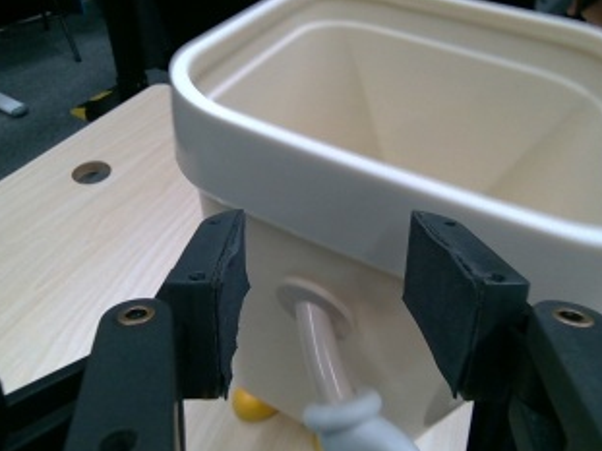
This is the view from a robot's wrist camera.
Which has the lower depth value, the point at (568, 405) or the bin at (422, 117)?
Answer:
point at (568, 405)
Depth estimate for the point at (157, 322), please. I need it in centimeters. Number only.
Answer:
6.8
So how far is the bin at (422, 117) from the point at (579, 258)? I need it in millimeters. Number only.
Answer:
172
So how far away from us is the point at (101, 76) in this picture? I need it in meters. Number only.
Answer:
1.954
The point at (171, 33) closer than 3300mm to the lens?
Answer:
yep
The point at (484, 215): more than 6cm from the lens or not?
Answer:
yep
